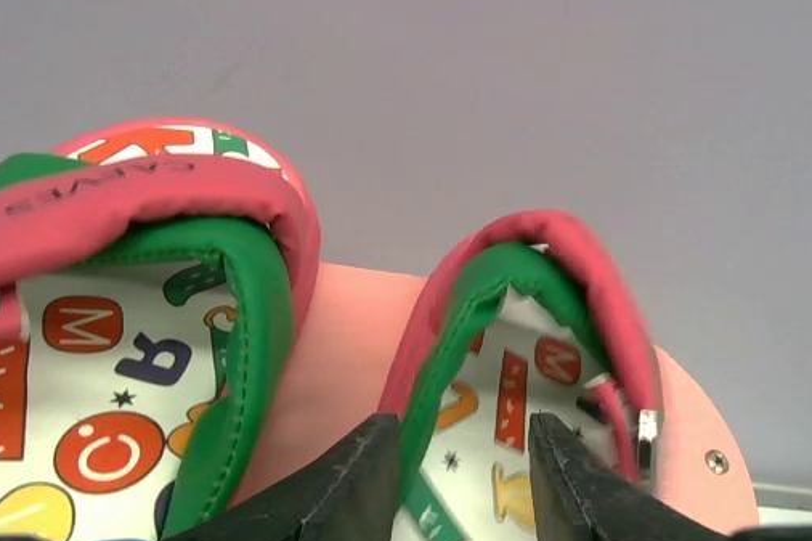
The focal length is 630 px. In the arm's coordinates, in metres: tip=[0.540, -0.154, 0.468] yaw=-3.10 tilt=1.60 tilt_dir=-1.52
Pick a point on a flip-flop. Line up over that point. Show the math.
Flip-flop: at (95, 445)
Going straight down, the gripper lands at: (404, 511)
Error right in the picture: about -0.084 m
Error up in the picture: about 0.003 m
Picture right, in the arm's axes = (cos(yaw), sin(yaw)) = (cos(-3.10), sin(-3.10)) = (-0.999, -0.042)
Picture up, in the arm's axes = (-sin(yaw), cos(yaw)) = (0.042, -0.999)
Move = error right * picture right + error up * picture up = -0.084 * (-0.999, -0.042) + 0.003 * (0.042, -0.999) = (0.084, 0.001) m
New position = tip + move = (0.540, -0.154) + (0.084, 0.001) = (0.624, -0.153) m
Length of the move = sqrt(0.084^2 + 0.001^2) = 0.084 m
Lined up before the move (within 0.02 m)? 0.084 >= 0.02, so no
